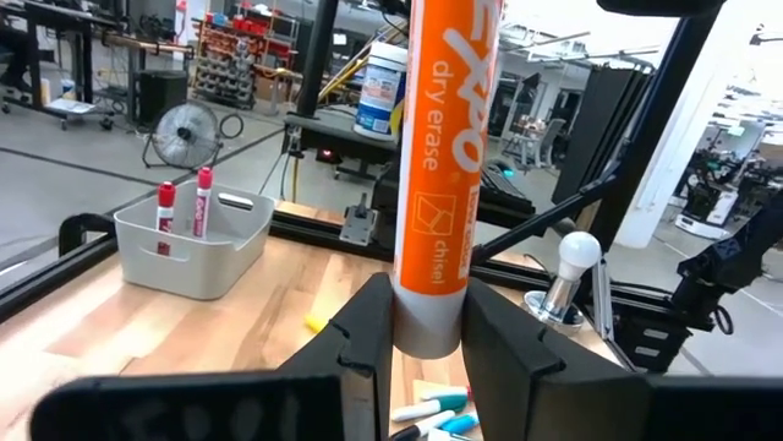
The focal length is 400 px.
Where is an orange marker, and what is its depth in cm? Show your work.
Location: (431, 146)
Edges: (399, 174), (479, 181)
Span in pixels = √((479 - 399)² + (181 - 174)²) = 80 px
True span ≈ 1.8 cm
Distance = focal length × true span / span in pixels = 400 × 1.8 / 80 = 9.0 cm
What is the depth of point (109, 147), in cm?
337.5
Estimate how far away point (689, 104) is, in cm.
350.3
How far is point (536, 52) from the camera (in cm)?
443.6
